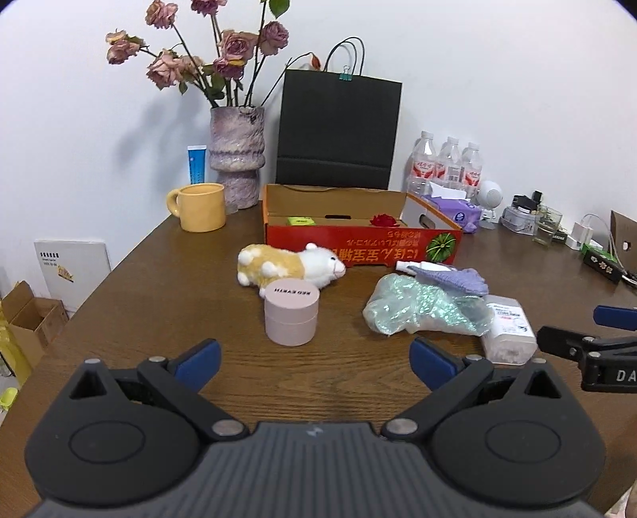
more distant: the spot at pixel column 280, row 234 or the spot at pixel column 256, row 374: spot at pixel column 280, row 234
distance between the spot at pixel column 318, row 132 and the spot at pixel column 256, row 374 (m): 0.504
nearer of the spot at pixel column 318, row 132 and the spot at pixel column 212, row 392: spot at pixel column 212, row 392
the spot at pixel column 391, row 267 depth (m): 0.472
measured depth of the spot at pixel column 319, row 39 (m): 0.571
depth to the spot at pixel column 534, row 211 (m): 0.736
